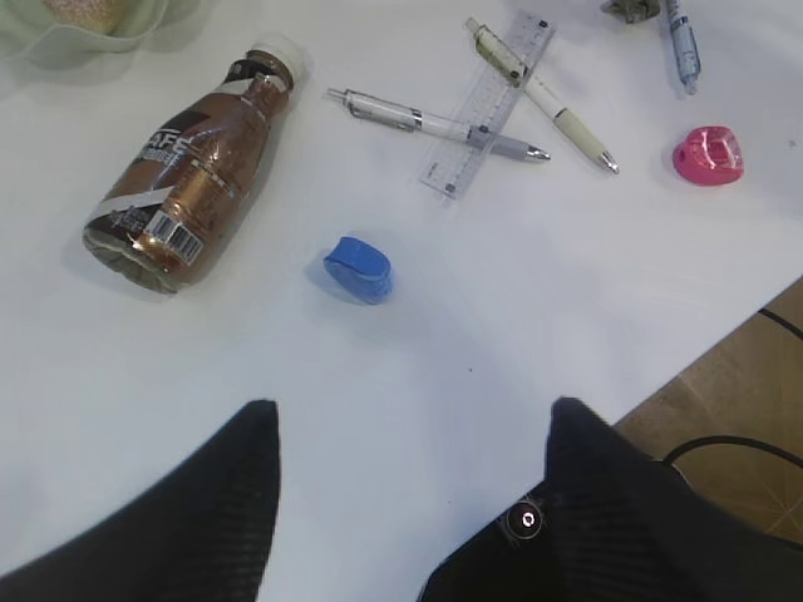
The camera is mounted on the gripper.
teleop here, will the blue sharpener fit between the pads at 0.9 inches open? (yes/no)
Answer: No
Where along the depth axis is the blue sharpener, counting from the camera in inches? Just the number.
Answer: 12.9
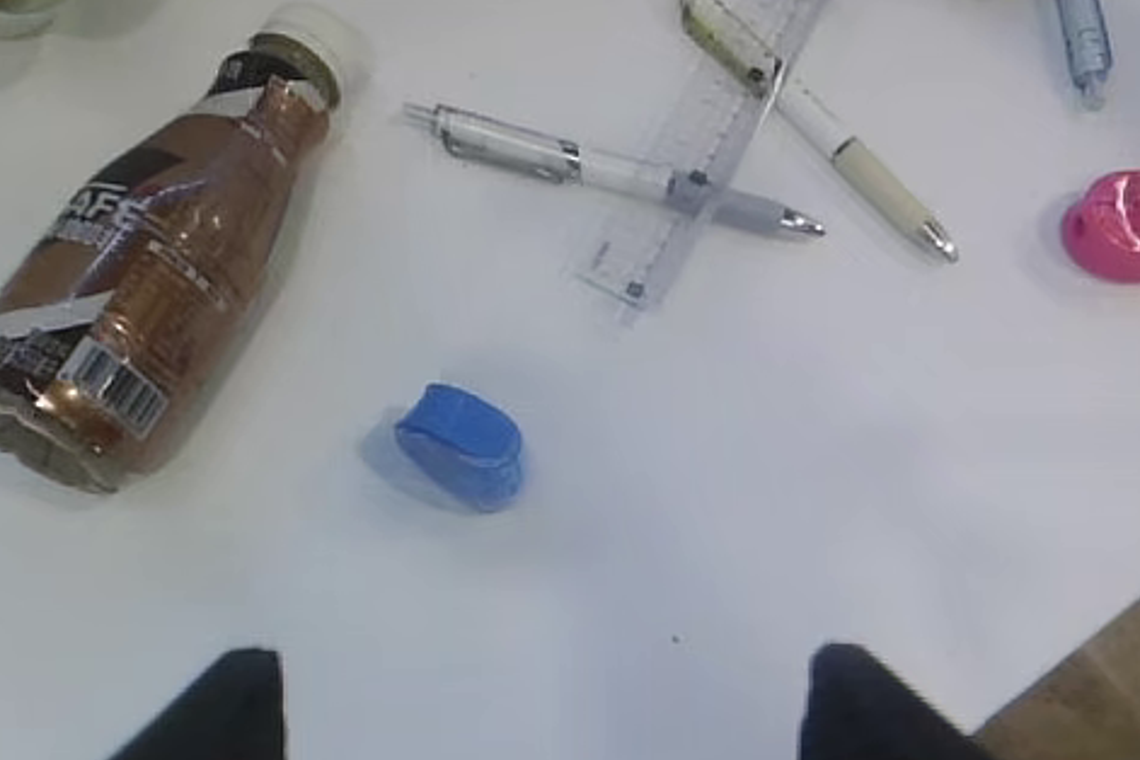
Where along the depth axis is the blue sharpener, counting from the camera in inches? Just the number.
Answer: 13.0
